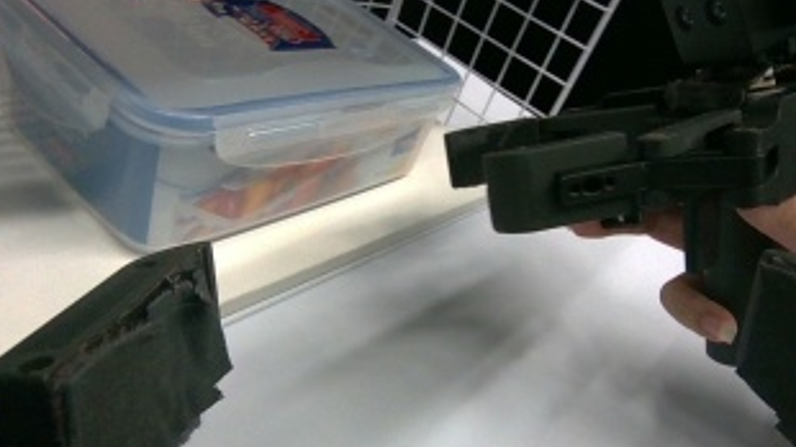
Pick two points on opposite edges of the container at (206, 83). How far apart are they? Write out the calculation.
Physical size ≈ 19.3 cm
Edges: (2, 91), (423, 138)
Size in the image = √((423 − 2)² + (138 − 91)²) = 424 px
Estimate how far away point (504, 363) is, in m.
0.272
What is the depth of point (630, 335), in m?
0.335
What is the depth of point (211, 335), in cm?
8.2
